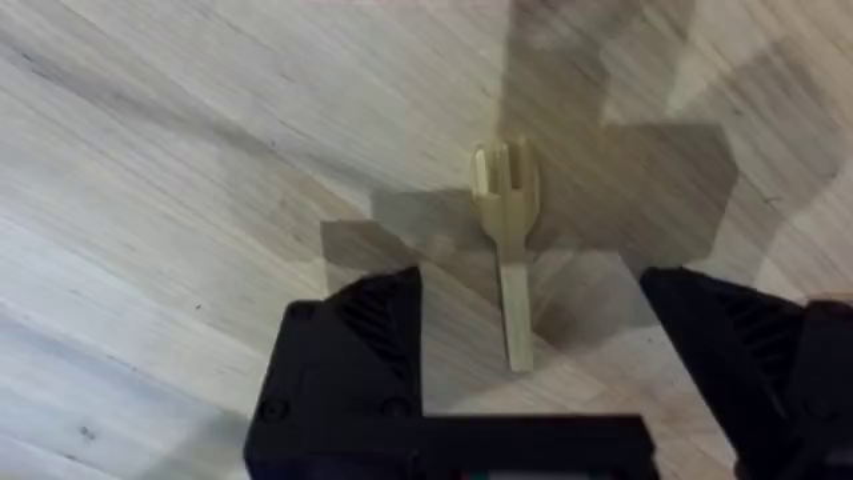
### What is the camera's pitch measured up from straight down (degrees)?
Approximately 31°

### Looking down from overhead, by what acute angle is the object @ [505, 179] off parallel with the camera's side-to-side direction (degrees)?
Approximately 84°

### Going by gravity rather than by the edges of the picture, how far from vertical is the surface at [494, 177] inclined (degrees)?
Approximately 85°

